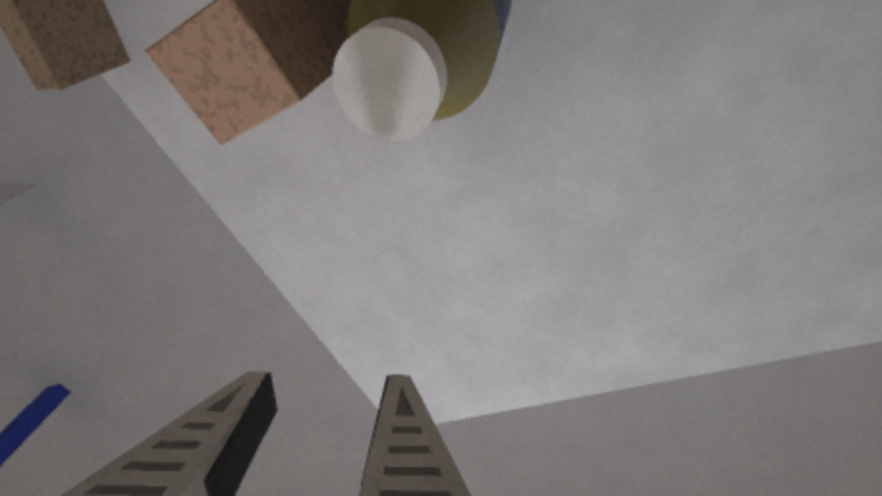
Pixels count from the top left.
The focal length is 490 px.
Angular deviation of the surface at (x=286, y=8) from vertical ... 0°
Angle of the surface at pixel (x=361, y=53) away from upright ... 90°
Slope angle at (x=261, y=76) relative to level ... 0°
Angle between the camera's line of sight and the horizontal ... 55°
